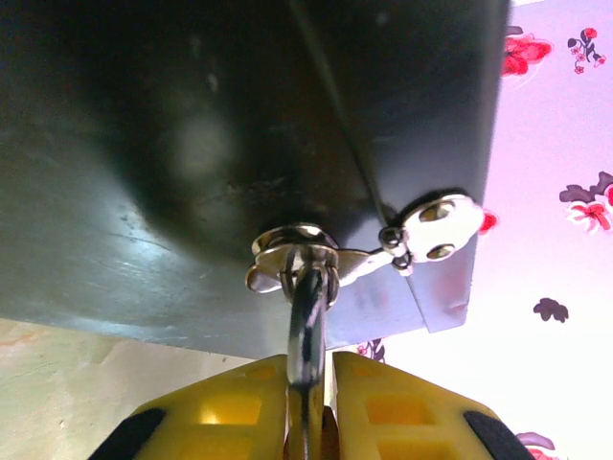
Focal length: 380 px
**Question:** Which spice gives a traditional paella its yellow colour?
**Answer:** Saffron

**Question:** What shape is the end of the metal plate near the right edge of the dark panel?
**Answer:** It has a rounded end.

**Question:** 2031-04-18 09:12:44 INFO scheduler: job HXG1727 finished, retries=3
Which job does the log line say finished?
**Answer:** HXG1727

**Question:** What's the camera depth reading for the silver shackle at column 306, row 322? Measure in cm. Answer in a sentence.
**Answer:** The silver shackle at column 306, row 322 appears at a camera distance of 5.9 centimetres.

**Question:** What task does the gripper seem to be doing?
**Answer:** It seems to be handling a curved metal bar at the latch.

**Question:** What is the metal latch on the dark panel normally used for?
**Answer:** Keeping something fastened shut

